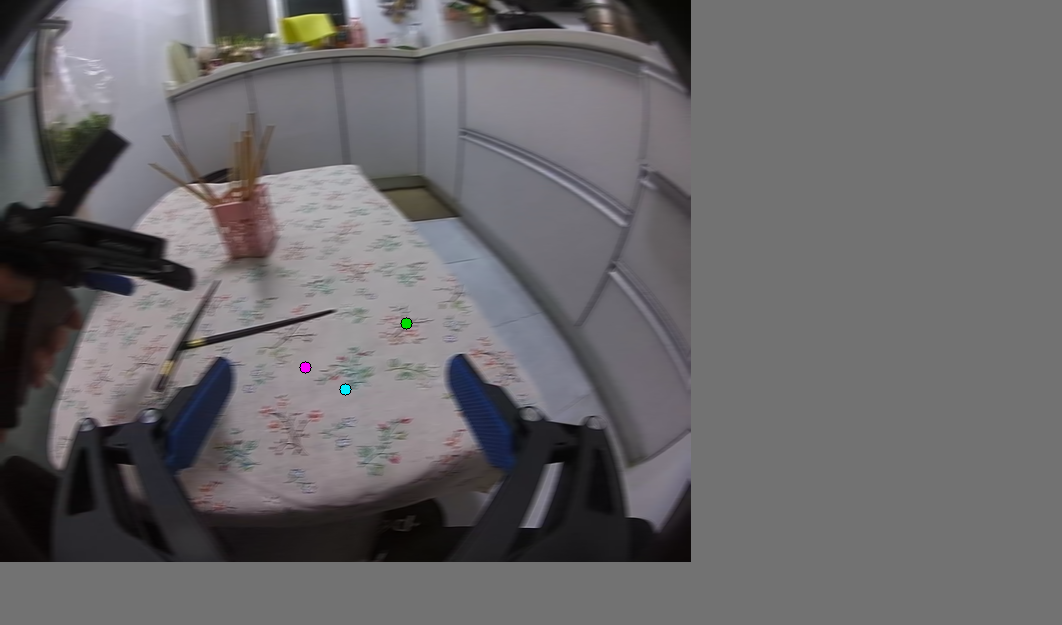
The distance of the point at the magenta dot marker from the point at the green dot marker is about 11 centimetres.
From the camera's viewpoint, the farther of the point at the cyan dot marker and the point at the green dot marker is the point at the green dot marker.
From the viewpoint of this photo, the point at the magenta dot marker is 24 centimetres away.
